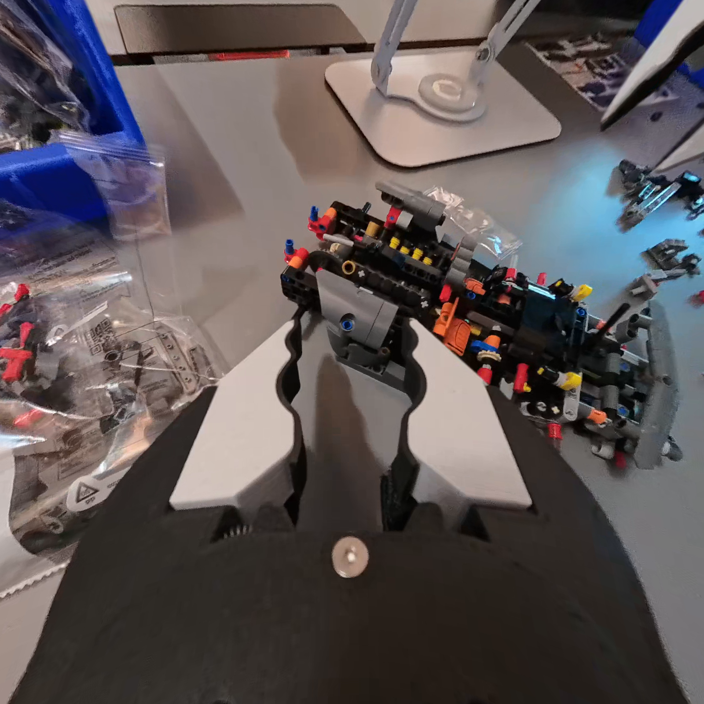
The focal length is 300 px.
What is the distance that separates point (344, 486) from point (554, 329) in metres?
0.14

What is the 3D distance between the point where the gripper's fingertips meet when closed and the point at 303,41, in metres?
0.38

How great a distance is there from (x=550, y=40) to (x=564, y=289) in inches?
19.46

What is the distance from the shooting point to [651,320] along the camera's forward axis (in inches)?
7.12

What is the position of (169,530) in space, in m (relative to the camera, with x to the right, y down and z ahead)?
(-0.035, 0.034, 0.056)

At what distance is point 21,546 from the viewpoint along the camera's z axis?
0.12 m

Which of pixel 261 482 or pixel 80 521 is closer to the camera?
pixel 261 482

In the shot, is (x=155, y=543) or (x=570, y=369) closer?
(x=155, y=543)

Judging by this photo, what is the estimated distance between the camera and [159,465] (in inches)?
2.69

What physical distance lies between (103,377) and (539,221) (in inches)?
13.29

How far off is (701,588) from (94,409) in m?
0.33

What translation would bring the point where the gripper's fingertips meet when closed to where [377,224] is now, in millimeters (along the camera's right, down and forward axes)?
(15, -64, 32)

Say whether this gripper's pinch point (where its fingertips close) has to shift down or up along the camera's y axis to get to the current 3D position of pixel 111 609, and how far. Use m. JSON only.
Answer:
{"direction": "down", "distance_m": 0.056}

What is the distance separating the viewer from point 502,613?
1.69 inches

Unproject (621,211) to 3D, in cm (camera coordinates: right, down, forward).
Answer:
(25.8, -13.5, 28.2)

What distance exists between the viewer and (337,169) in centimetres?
25.4

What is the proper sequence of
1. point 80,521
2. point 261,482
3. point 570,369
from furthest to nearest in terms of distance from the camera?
point 570,369 → point 80,521 → point 261,482

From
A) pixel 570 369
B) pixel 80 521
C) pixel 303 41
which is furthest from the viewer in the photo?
pixel 303 41

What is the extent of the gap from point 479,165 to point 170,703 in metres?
0.36

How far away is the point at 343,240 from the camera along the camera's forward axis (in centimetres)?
17.8

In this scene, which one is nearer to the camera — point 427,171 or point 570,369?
point 570,369

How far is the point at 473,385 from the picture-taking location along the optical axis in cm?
9.2

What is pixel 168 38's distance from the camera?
0.30 meters

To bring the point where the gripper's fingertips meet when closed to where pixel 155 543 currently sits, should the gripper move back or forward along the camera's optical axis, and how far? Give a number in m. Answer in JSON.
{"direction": "back", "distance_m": 0.097}

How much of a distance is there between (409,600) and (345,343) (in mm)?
128

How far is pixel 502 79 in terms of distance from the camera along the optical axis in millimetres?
348

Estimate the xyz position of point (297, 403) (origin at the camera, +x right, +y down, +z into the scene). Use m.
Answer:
(-0.031, 0.030, 0.171)
